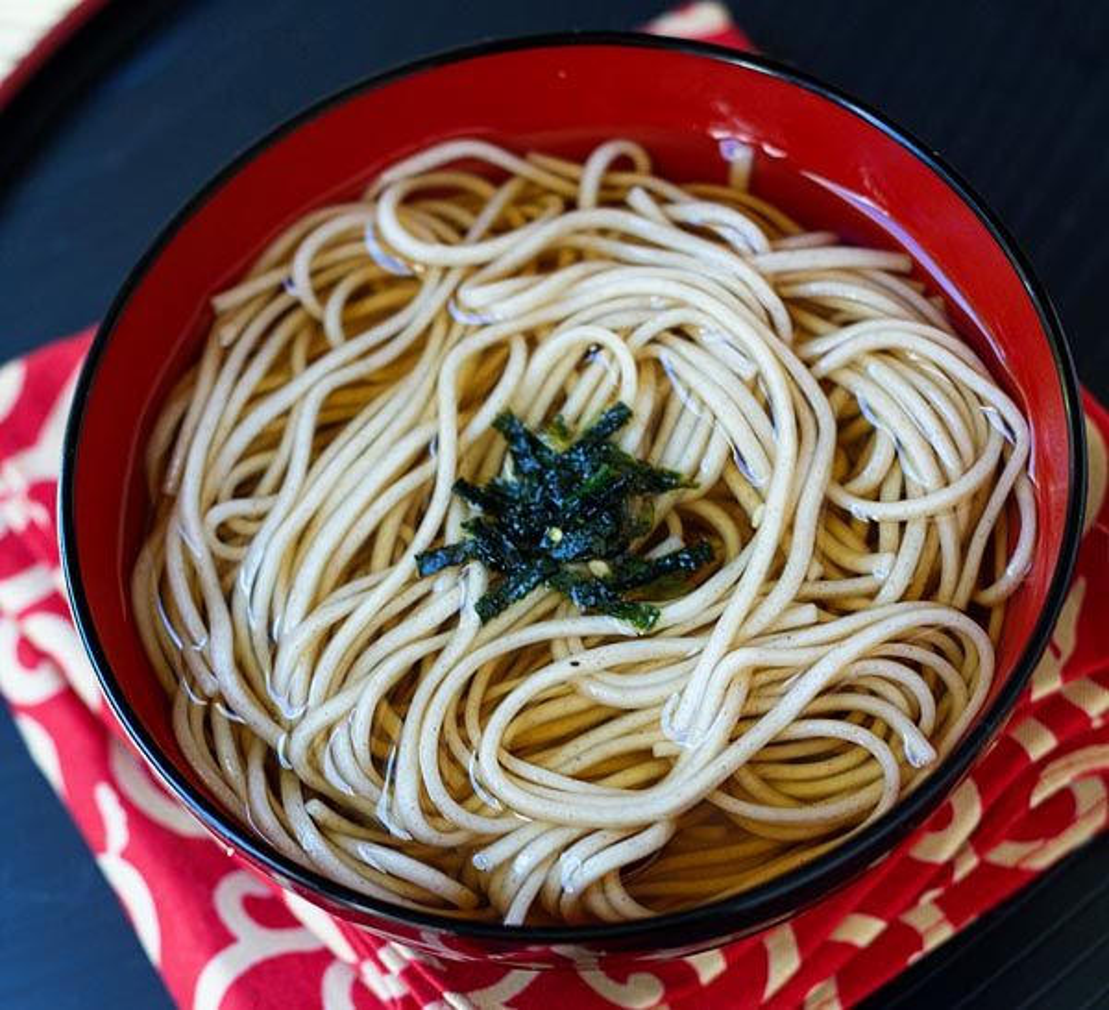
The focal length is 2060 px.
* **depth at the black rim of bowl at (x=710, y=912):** 274 mm
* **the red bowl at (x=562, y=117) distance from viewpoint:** 362 mm
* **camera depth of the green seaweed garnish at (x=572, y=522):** 320 mm
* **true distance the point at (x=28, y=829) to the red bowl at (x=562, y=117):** 153 mm
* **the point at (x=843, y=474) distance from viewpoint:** 334 mm
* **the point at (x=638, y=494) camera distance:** 325 mm
